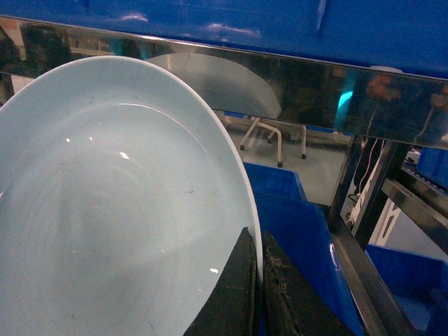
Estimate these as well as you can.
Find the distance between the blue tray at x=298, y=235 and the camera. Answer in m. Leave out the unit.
0.61
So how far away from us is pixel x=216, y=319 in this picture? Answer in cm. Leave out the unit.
6
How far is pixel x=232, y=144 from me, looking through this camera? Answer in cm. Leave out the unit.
9
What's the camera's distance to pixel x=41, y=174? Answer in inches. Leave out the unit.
6
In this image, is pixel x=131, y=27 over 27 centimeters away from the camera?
No.
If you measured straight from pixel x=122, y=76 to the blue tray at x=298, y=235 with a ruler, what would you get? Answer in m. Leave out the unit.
0.55
